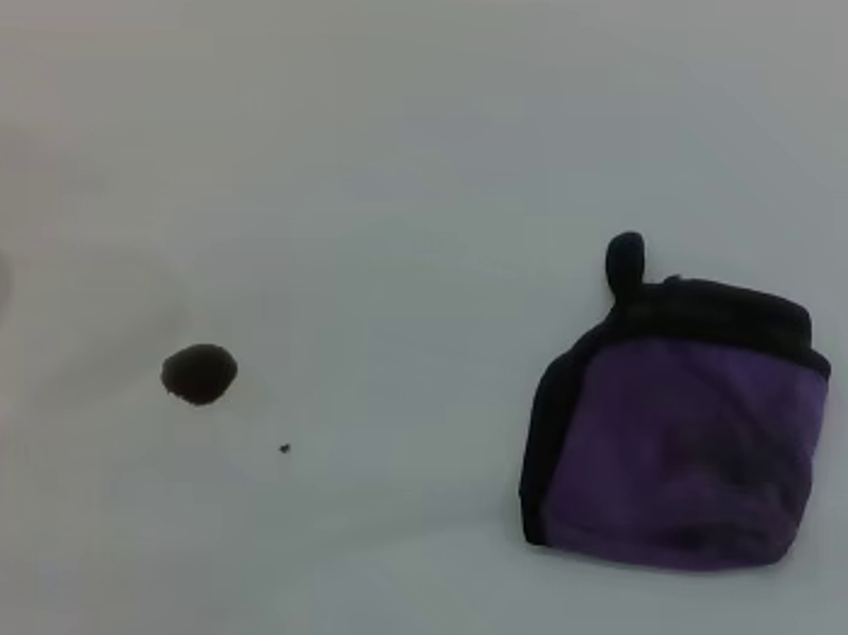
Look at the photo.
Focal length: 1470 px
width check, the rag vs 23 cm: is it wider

No.

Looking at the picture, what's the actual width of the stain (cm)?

3.1 cm.

